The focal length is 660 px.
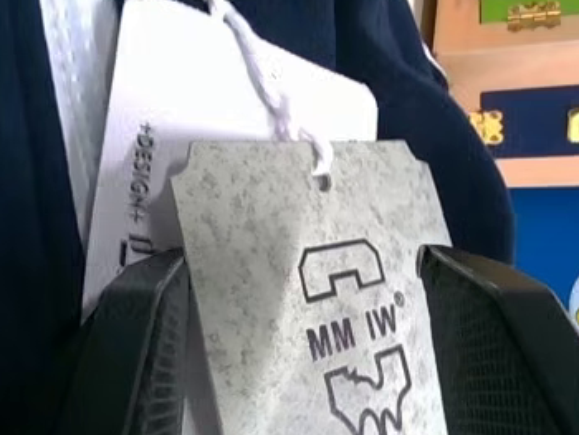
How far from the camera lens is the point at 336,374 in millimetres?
118

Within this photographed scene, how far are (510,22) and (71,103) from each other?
1.195 ft

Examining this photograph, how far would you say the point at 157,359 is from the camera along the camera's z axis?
0.072 m

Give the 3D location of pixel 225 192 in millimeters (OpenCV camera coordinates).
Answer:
(-11, -4, 109)

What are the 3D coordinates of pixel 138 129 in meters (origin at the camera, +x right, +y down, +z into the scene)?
(-0.024, -0.014, 0.103)

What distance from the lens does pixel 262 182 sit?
11.5 cm

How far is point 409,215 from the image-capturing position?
0.146 metres

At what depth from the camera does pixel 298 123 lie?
0.127 m

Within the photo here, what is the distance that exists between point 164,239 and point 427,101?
0.305ft

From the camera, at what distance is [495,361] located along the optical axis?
74 mm

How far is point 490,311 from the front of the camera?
0.076 metres

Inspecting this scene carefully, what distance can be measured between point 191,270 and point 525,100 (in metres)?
0.364

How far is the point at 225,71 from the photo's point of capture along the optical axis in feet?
0.388

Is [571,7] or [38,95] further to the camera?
[571,7]

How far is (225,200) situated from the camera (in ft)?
0.355

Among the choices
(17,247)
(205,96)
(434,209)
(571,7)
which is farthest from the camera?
(571,7)

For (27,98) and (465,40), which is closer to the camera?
(27,98)

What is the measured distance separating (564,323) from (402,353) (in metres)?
0.065

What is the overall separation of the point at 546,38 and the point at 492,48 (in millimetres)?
30

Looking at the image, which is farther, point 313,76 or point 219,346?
point 313,76

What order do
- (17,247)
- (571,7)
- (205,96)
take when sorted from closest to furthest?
1. (17,247)
2. (205,96)
3. (571,7)

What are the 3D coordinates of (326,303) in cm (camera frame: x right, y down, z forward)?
(0.7, 1.6, 12.0)
